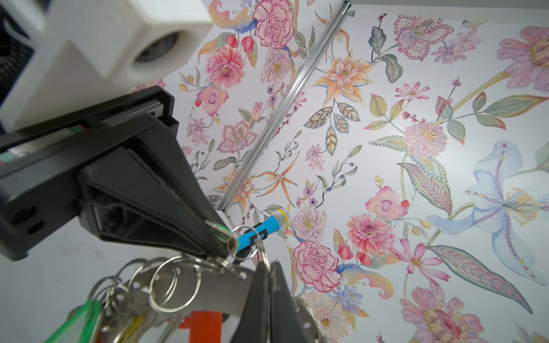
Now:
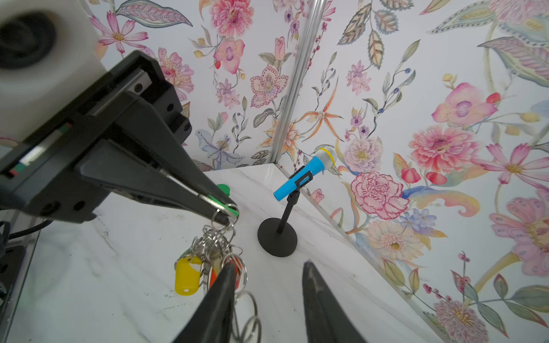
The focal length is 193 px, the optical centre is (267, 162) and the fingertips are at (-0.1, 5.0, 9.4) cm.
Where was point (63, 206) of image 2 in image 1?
[36, 217]
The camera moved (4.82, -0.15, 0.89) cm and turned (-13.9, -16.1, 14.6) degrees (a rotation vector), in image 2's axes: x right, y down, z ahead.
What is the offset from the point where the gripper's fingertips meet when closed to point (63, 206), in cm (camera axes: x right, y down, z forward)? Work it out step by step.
In image 1: (36, 217)
Lens distortion: small
With the camera's turn undone = (36, 217) rotated by (13.9, 16.1, -14.6) degrees = (154, 198)
Parallax in x = 154 - 63 = 91 px
Pixels from centre = 154 - 267 = -113 px
Depth = (focal length * move right - pixels from centre * move ahead) / parallax = (193 * 4.82 - (-113) * 0.89) / 91 = (930.26 - (-100.57)) / 91 = 1030.83 / 91 = 11.3 cm
Right of the camera = (x - centre x) * depth / focal length = (63 - 267) * 11.3 / 193 = -11.9 cm
Down from the camera = (y - centre y) * depth / focal length = (206 - 162) * 11.3 / 193 = 2.6 cm
Offset = (right, down, depth) - fingertips = (-11.9, 2.6, 11.3) - (-0.1, 5.0, 9.4) = (-11.8, -2.4, 1.9) cm
Between the fingers? no
